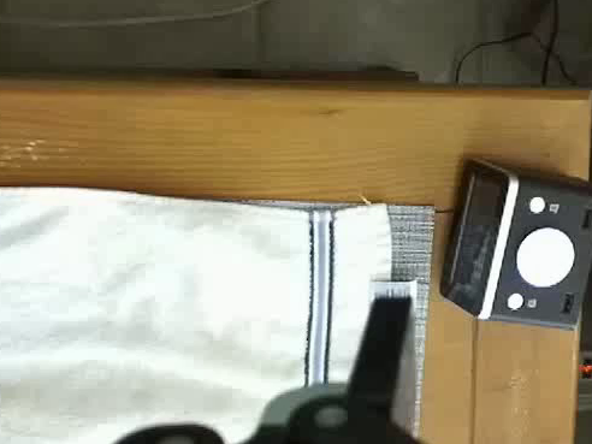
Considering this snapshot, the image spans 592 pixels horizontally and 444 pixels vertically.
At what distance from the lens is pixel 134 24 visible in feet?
3.947

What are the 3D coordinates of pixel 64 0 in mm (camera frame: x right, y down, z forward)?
(-280, -277, 1192)

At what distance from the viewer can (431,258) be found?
61.8 cm

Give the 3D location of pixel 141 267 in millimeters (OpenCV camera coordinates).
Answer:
(-95, 29, 601)

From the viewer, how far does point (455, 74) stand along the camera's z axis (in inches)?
49.28

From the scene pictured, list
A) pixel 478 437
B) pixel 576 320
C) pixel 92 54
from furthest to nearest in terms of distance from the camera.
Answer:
pixel 92 54 > pixel 478 437 > pixel 576 320

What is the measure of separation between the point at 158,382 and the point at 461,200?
0.235 meters

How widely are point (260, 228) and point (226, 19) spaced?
2.210 feet

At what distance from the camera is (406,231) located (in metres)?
0.611

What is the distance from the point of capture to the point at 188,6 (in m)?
1.204

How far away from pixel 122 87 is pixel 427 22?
730mm

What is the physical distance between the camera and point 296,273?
607 mm

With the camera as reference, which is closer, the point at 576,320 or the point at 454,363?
the point at 576,320

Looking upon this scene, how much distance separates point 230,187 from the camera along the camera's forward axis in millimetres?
598

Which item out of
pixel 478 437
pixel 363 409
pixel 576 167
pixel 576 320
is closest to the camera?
pixel 363 409

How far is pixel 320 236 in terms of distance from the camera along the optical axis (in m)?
0.605

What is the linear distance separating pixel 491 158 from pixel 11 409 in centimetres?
35.2

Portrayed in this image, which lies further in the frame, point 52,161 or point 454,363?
point 454,363

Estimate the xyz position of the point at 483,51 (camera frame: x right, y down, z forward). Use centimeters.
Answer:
(26.7, -24.7, 124.4)

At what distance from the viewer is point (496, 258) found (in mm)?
554

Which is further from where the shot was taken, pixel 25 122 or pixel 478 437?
pixel 478 437

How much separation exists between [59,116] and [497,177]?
0.273 metres

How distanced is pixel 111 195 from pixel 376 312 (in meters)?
0.456
